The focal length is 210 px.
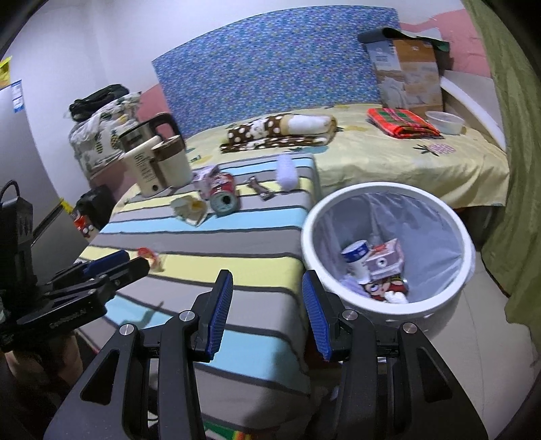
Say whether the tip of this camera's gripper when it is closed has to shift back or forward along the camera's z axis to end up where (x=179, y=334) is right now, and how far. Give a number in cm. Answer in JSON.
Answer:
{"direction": "back", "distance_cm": 6.5}

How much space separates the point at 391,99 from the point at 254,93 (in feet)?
3.148

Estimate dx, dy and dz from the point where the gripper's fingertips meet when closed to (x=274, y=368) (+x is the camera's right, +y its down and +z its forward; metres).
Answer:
(0.008, 0.094, 0.027)

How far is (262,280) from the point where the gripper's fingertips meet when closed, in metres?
0.110

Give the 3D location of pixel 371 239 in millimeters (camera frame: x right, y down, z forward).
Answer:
(209, 29, 369)

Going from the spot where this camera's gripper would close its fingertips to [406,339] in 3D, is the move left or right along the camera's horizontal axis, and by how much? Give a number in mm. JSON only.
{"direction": "right", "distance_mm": 53}

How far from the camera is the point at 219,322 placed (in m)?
0.080

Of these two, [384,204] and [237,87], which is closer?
[384,204]

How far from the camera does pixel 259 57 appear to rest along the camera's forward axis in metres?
1.118

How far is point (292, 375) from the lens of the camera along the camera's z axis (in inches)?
6.36

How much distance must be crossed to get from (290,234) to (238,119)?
144.4 centimetres

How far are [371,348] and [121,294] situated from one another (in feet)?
1.138

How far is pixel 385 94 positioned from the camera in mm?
998

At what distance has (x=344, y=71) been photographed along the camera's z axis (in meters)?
1.078

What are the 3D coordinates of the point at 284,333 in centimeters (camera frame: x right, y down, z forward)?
(1.9, 10.7, 18.4)

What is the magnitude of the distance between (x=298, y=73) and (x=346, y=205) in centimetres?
131.7

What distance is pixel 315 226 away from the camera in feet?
0.942

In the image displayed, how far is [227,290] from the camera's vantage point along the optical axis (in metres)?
0.102

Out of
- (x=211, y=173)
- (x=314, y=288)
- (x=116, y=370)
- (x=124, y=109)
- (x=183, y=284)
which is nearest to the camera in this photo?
(x=116, y=370)

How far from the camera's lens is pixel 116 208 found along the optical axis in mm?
875

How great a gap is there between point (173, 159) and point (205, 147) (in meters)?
0.706

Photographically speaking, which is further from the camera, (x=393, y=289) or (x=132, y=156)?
(x=132, y=156)

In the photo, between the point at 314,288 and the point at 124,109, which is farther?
the point at 124,109

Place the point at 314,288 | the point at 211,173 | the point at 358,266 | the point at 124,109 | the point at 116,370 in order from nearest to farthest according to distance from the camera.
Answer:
1. the point at 116,370
2. the point at 314,288
3. the point at 358,266
4. the point at 211,173
5. the point at 124,109

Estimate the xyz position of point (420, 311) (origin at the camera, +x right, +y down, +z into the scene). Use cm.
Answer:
(14.6, 8.1, 14.1)

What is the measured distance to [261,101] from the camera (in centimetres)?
133.7

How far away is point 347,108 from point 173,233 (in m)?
1.338
